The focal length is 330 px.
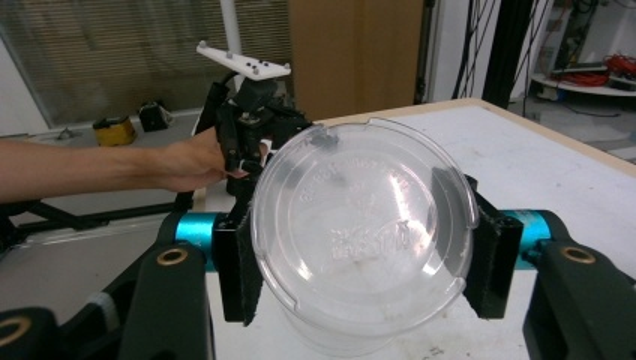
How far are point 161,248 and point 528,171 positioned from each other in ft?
1.51

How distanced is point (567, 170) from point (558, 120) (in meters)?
2.21

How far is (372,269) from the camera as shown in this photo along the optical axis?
3.08 inches

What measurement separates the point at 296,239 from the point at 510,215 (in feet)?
0.17

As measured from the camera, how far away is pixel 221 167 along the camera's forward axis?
1.152ft

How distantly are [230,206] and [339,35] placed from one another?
65.17 inches

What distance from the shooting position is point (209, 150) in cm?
34.5

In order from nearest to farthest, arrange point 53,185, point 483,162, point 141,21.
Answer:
point 53,185, point 483,162, point 141,21

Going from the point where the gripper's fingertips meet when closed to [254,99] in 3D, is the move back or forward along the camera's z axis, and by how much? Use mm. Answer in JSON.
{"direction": "forward", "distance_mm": 217}

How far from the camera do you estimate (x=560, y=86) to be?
2.40 m

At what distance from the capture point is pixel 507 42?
1.26 m

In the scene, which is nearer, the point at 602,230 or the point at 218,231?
the point at 218,231

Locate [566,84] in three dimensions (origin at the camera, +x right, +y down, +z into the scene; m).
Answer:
(1.831, -0.698, 2.380)

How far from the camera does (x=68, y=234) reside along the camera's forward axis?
1.29 meters

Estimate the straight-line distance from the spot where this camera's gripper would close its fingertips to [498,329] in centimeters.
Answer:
20.0

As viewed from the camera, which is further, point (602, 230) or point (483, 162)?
point (483, 162)

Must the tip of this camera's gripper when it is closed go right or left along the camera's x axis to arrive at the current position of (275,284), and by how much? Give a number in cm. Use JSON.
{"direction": "left", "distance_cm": 1.9}

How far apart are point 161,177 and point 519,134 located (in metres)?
0.52

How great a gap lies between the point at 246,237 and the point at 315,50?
189.9 centimetres

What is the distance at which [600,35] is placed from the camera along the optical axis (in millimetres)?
2358

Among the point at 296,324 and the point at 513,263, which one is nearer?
the point at 513,263

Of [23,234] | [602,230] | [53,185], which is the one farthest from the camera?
[23,234]

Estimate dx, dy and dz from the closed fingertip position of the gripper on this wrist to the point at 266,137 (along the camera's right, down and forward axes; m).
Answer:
(-0.068, -0.055, 0.262)

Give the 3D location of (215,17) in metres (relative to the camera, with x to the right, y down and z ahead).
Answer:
(-0.618, -0.981, 1.960)

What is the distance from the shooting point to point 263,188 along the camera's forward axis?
0.08 m

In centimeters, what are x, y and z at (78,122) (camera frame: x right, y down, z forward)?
(-156.8, -37.6, 212.5)

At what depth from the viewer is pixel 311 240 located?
3.15 inches
